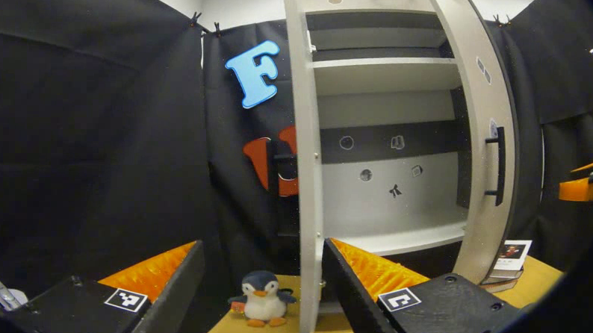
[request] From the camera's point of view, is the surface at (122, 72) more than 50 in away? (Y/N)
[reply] N.
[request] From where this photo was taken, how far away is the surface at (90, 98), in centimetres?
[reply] 46.9
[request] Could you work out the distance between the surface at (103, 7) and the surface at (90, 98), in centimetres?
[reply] 34.1
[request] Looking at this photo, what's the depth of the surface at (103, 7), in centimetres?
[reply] 38.5
